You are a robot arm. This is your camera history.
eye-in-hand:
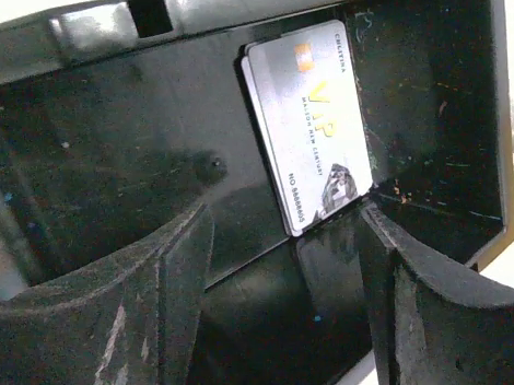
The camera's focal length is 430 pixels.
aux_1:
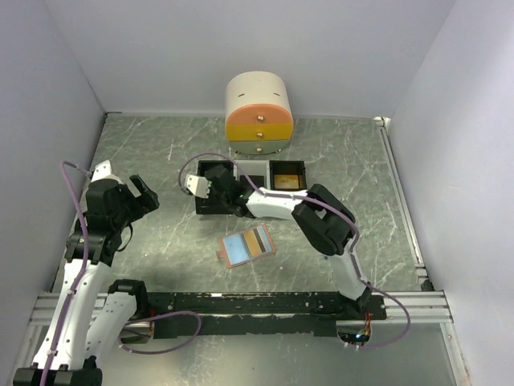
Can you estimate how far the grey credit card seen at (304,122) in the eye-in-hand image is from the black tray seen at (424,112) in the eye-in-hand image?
52 millimeters
